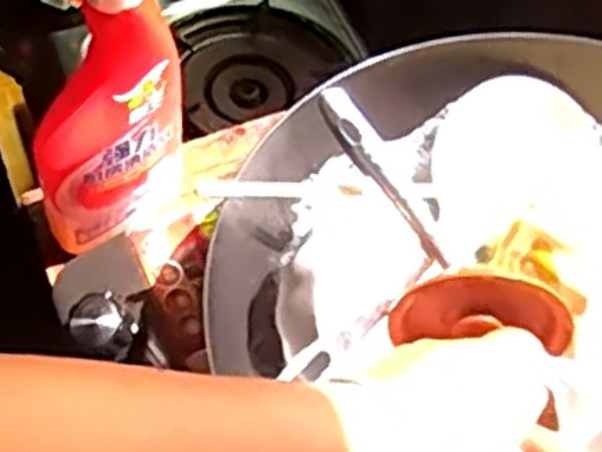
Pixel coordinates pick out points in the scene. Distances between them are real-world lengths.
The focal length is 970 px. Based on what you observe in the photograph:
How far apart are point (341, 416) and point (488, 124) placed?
0.837 feet

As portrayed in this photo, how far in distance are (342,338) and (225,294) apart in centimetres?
7.1

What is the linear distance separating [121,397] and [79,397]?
0.015 metres

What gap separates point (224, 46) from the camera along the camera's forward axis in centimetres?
106.0

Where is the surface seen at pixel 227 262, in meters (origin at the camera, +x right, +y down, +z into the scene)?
(-0.039, 0.019, 0.505)

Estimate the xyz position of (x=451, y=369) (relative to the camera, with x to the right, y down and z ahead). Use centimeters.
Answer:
(6.2, 6.1, 43.4)

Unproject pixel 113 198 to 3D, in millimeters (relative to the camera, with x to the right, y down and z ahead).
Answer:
(-118, -17, 603)

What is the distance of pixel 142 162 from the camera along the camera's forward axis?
1.944 ft

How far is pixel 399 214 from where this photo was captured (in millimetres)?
518

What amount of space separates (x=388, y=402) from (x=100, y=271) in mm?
224

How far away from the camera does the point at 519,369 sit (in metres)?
0.453

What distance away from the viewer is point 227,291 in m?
0.505

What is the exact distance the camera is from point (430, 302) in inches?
18.86

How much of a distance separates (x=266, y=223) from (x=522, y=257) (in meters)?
0.131

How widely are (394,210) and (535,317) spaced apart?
87 mm

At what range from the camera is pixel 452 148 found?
1.893 ft

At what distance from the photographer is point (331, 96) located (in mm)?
500

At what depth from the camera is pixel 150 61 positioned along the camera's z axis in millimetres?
539
